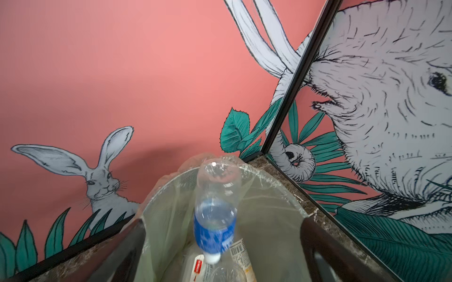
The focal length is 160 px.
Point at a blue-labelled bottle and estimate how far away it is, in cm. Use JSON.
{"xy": [219, 173], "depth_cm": 29.8}
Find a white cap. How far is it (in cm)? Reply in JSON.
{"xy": [211, 257], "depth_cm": 29.4}
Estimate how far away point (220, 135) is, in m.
0.550
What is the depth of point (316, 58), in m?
0.564
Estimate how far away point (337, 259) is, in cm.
6.6
